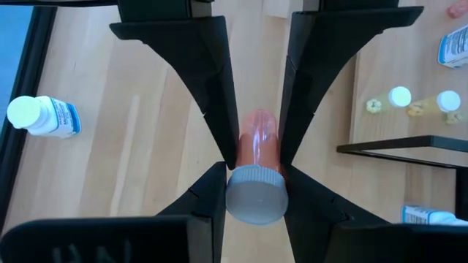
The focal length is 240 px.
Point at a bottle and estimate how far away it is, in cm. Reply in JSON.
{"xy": [41, 114], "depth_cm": 29.2}
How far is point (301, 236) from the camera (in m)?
0.078
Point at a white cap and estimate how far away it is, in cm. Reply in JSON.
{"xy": [256, 191], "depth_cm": 9.2}
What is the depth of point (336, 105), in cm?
40.5
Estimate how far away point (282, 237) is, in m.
0.369
